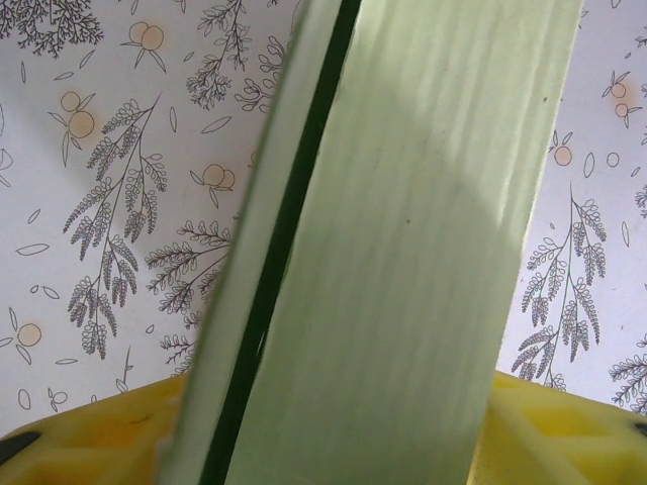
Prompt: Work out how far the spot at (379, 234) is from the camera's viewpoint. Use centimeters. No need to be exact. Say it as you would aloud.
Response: Six centimetres.

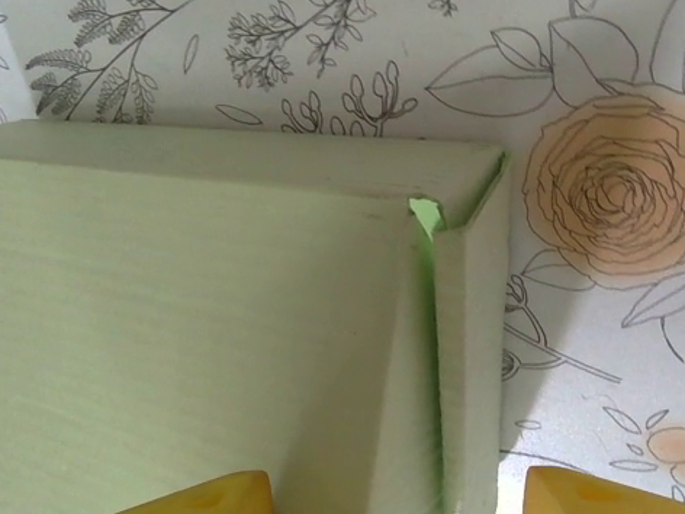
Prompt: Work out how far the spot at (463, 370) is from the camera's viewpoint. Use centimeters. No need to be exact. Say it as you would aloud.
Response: Ten centimetres.

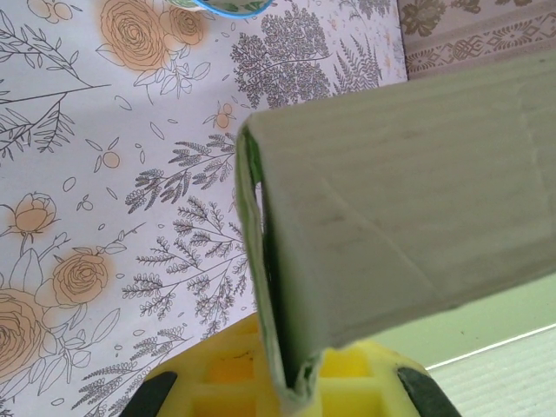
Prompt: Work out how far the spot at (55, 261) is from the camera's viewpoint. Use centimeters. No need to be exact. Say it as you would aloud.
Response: Seventeen centimetres.

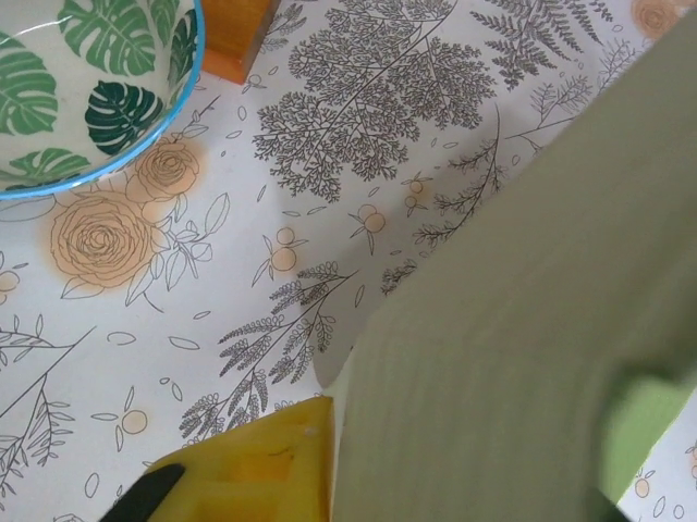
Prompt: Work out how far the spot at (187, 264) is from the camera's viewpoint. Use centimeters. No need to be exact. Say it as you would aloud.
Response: Nineteen centimetres.

